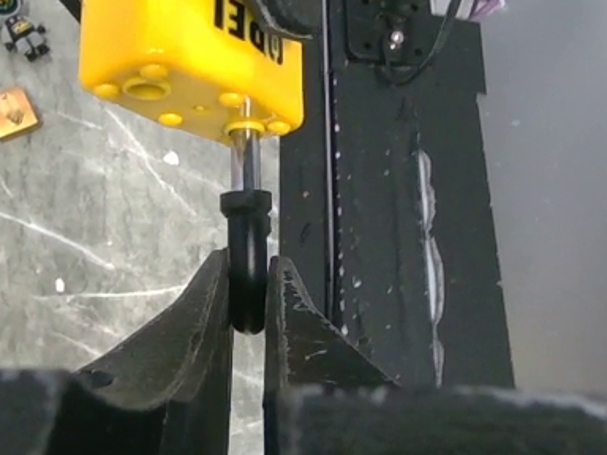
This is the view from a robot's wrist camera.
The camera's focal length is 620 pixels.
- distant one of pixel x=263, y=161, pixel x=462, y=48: pixel x=462, y=48
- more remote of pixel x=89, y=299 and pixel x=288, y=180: pixel x=288, y=180
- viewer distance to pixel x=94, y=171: 38.9 cm
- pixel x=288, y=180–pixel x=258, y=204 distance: 30.1 cm
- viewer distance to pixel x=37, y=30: 40.1 cm
